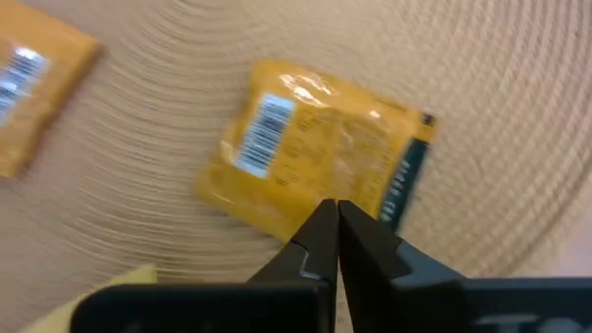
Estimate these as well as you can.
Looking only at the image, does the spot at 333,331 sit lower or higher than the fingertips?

lower

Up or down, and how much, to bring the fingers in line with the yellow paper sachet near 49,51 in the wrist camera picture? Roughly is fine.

up by 5cm

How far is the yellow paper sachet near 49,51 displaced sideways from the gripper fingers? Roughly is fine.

left by 12cm

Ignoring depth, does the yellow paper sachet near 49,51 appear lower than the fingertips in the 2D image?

no

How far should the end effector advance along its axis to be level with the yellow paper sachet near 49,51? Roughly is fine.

4cm

